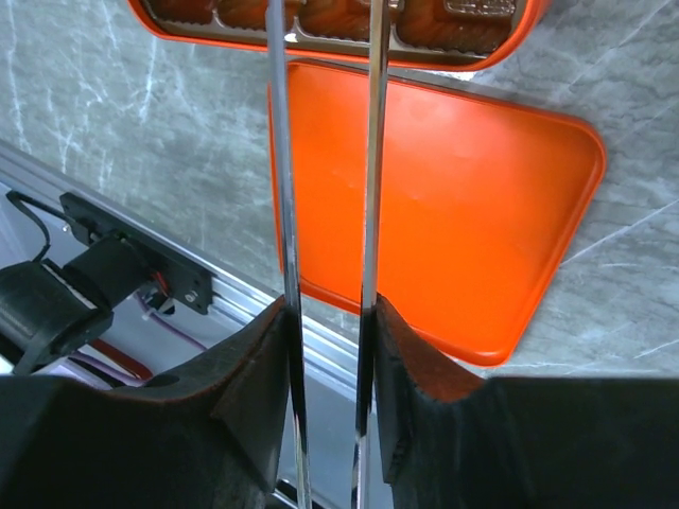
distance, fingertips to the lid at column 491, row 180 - 126 mm.
